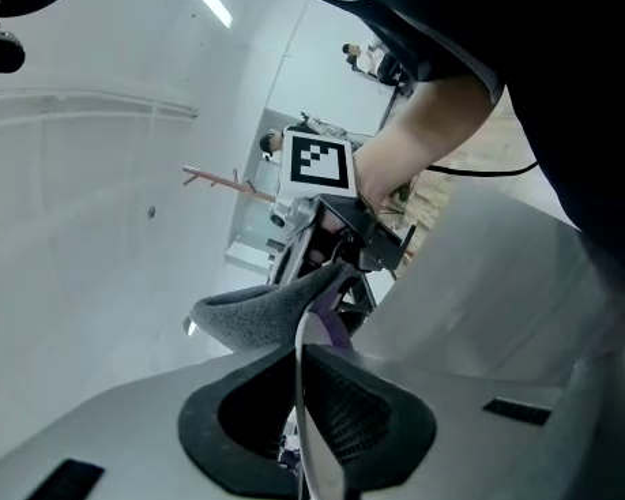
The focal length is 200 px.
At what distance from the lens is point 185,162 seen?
3.56 meters

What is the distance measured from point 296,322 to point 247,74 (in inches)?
179.47

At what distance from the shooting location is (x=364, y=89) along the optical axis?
3.25 m

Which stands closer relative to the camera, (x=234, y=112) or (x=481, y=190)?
(x=481, y=190)

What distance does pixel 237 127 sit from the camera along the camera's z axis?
3437 millimetres

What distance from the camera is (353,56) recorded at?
282.8cm

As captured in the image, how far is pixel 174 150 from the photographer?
3.27 meters

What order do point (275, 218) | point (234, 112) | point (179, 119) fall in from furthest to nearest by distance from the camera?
point (234, 112)
point (179, 119)
point (275, 218)

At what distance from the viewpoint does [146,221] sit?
3.18 meters

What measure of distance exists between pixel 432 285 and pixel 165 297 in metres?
5.71

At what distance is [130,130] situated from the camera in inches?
79.39

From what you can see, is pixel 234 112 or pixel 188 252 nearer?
pixel 234 112

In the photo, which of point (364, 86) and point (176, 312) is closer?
point (364, 86)

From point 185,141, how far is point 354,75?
3.53 m

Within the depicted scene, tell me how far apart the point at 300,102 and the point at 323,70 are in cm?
79.9

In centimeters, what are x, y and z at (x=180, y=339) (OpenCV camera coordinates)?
(-389.5, 272.7, 519.8)

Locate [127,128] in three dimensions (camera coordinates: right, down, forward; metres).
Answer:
(-2.547, -1.688, 1.962)

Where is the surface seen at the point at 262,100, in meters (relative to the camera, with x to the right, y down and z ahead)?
(-0.909, -2.813, 3.266)

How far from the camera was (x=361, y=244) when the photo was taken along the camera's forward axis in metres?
0.18

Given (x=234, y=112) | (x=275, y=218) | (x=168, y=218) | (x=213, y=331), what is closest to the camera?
(x=213, y=331)

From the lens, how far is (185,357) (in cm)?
546.2

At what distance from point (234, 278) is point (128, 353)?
3.19m

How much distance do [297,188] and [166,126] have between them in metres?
4.13
